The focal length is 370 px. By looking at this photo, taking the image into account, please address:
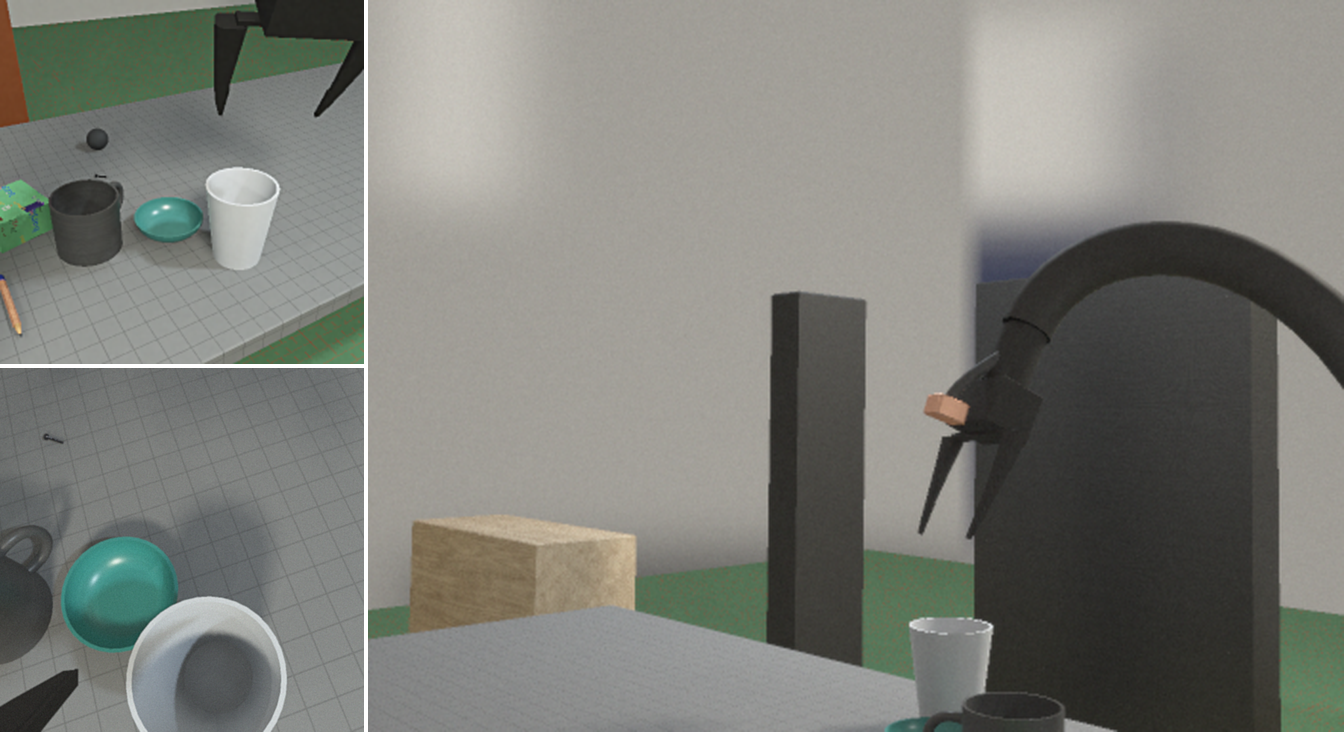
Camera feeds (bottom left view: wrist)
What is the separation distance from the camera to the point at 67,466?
1.336ft

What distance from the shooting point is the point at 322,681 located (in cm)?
29.8

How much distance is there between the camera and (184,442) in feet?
1.299

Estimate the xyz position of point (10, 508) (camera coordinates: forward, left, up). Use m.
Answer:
(0.400, 0.171, 0.042)

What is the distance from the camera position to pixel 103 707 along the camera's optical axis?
1.056 ft

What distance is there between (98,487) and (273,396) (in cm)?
21.2

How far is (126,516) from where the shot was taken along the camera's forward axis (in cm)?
37.8

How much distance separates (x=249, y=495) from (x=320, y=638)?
5.97 inches

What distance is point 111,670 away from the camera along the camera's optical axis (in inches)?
13.02

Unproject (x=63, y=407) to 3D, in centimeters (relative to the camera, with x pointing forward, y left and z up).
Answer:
(43.4, 13.0, 15.8)

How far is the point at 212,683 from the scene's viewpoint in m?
0.309

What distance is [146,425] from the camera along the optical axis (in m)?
0.410

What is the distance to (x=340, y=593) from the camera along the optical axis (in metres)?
0.319

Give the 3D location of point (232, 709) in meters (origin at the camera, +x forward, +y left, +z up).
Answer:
(0.300, -0.041, -0.130)
